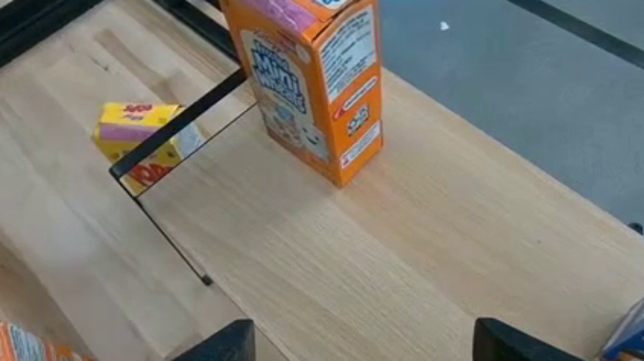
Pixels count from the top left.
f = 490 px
[INFO] required lateral move for the orange cereal box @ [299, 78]: Left.
[INFO] estimated depth of the orange cereal box: 24.7 cm.
